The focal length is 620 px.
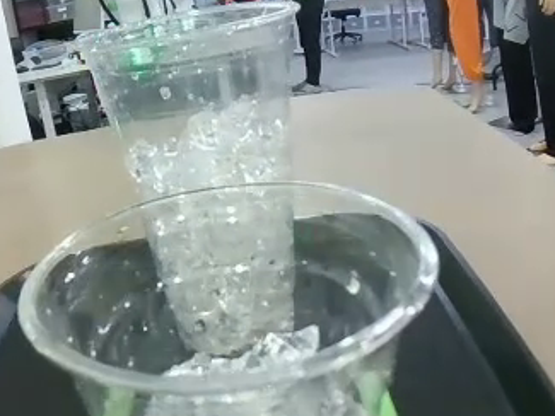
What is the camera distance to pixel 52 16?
6353 mm

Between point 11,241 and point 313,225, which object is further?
point 11,241

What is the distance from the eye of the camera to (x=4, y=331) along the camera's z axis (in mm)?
301

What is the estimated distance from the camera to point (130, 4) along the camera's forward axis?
298.3 cm

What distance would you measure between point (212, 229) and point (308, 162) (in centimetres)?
35.3

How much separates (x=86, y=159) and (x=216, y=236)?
51.5cm

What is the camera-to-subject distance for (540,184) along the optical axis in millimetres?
406

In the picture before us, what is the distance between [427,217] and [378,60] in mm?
5400

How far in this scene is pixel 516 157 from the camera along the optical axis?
0.467 meters

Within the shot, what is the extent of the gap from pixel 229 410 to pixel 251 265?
2.62 inches

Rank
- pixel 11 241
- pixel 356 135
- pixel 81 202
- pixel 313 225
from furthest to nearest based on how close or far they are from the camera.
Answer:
1. pixel 356 135
2. pixel 81 202
3. pixel 11 241
4. pixel 313 225

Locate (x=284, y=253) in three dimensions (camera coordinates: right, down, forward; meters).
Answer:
(0.002, 0.012, 0.161)

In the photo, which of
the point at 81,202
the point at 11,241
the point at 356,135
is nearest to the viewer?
the point at 11,241

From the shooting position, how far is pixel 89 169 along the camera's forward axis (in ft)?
1.952

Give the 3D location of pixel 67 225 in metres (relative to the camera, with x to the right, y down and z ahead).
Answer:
(-0.158, 0.013, 0.452)

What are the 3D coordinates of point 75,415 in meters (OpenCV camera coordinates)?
(-0.079, 0.084, 0.231)

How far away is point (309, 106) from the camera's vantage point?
2.300ft

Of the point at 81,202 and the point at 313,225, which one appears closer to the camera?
the point at 313,225

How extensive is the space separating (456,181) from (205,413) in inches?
14.23

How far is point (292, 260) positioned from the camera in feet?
0.530

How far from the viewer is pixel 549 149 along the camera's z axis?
10.300 ft

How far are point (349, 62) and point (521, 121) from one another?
224.9 cm
